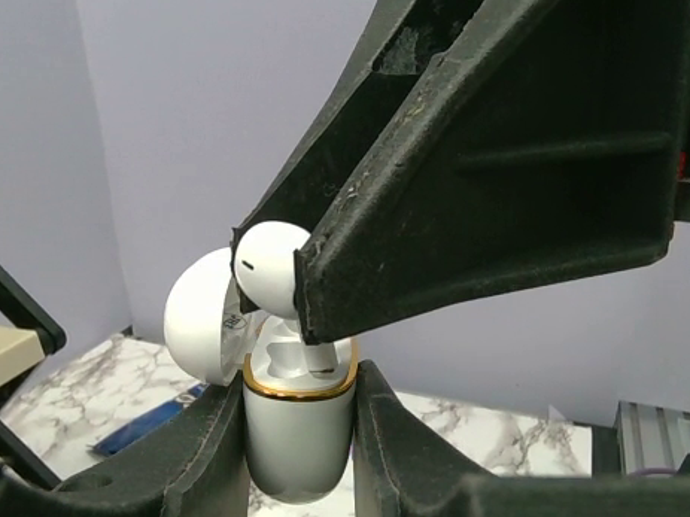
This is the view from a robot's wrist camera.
### the camera and the spot at [5, 288] less than 20 centimeters apart? True or false?
False

### Now determine: the spot at [181, 434] or the spot at [297, 12], which is farther from the camera?
The spot at [297, 12]

### The spot at [635, 136] from the spot at [5, 288], distance? No need to be exact.
About 45 centimeters

